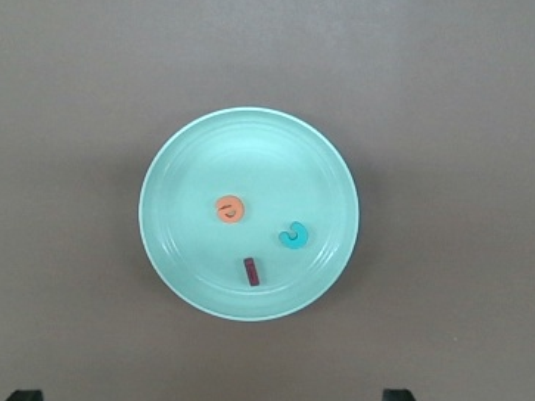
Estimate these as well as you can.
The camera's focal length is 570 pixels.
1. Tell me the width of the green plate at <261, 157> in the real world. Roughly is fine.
20 cm
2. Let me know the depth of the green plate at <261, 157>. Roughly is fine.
52 cm
